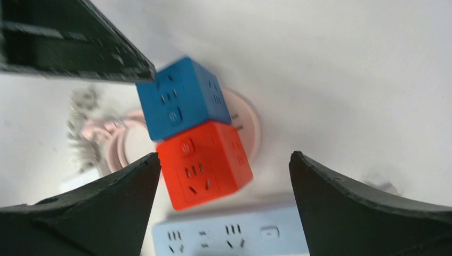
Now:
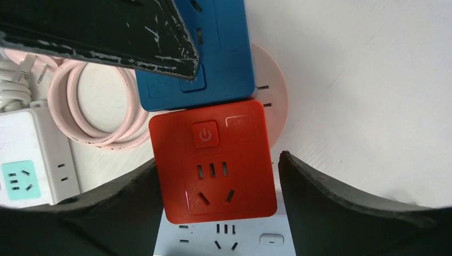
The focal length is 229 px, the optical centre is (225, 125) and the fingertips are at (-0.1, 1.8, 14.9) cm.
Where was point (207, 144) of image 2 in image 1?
[188, 154]
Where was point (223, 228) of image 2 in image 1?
[231, 229]
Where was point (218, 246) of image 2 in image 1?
[230, 245]
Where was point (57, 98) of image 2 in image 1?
[111, 155]
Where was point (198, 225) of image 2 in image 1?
[211, 229]
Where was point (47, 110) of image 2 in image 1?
[106, 165]
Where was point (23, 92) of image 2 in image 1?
[93, 157]
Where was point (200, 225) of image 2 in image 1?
[214, 229]
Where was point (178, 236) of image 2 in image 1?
[200, 242]
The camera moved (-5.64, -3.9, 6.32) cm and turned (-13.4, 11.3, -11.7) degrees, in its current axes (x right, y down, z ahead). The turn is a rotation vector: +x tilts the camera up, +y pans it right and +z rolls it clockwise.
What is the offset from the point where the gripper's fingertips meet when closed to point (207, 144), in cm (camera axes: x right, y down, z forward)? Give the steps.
Match in image 1: (188, 154)
Lens distortion: small
With the camera's turn undone = (188, 154) rotated by (13.4, -11.3, 11.7) degrees = (140, 87)
Parallax in x = 140 - 207 = -67 px
Pixels from centre = 140 - 225 = -85 px
Depth = (focal length · move right - pixels from centre · move ahead) / parallax = (229 · (-5.64) - (-85) · 6.32) / (-67) = (-1291.56 - (-537.2)) / (-67) = -754.36 / (-67) = 11.3 cm
Right of the camera = (x - centre x) · depth / focal length = (207 - 225) · 11.3 / 229 = -0.9 cm
Down from the camera = (y - centre y) · depth / focal length = (144 - 125) · 11.3 / 229 = 0.9 cm
From the fingertips = (right, down, depth) - fingertips = (-0.9, 0.9, 11.3) - (-0.1, 1.8, 14.9) = (-0.8, -0.9, -3.6) cm
Would closing now pinch that exact spot? no
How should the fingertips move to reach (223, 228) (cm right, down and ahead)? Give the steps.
Match in image 1: (231, 229)
Lens distortion: small
With the camera's turn undone = (231, 229) rotated by (13.4, -11.3, 11.7) degrees = (172, 166)
Parallax in y = 166 - 228 = -62 px
Pixels from centre = 166 - 125 = 41 px
Depth = (focal length · move down - pixels from centre · move ahead) / parallax = (229 · (-3.9) - 41 · 6.32) / (-62) = (-893.1 - 259.12) / (-62) = -1152.22 / (-62) = 18.6 cm
Right of the camera = (x - centre x) · depth / focal length = (223 - 225) · 18.6 / 229 = -0.2 cm
Down from the camera = (y - centre y) · depth / focal length = (228 - 125) · 18.6 / 229 = 8.4 cm
From the fingertips = (right, down, depth) - fingertips = (-0.2, 8.4, 18.6) - (-0.1, 1.8, 14.9) = (-0.1, 6.6, 3.7) cm
Would closing now pinch that exact spot? no
